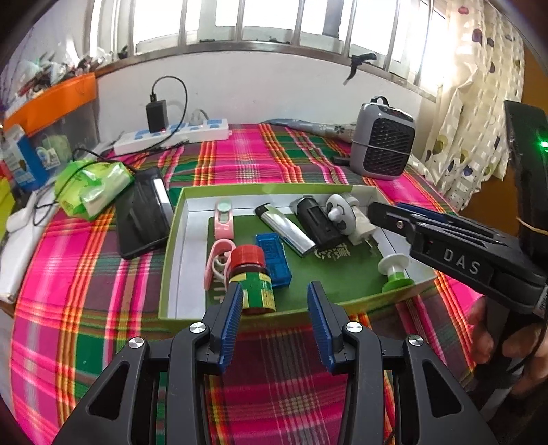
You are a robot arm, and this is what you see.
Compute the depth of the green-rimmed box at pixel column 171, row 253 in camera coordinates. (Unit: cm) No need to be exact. Roughly 16 cm.
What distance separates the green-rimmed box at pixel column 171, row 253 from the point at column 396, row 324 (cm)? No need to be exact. Around 21 cm.
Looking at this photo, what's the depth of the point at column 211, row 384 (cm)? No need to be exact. Roughly 12 cm from the viewpoint.
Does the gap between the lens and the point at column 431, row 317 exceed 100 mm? yes
